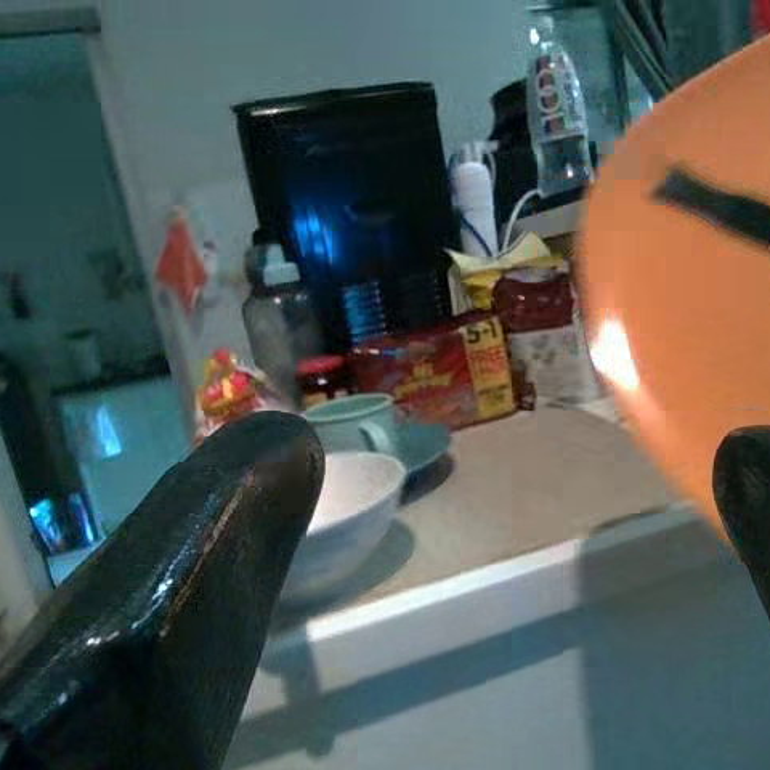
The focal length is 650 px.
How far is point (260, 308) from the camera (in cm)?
78.9
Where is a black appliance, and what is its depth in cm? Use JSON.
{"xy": [344, 164], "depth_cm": 88.0}
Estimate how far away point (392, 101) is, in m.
0.889
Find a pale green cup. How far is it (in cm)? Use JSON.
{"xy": [352, 424], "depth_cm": 54.1}
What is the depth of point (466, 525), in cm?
49.8
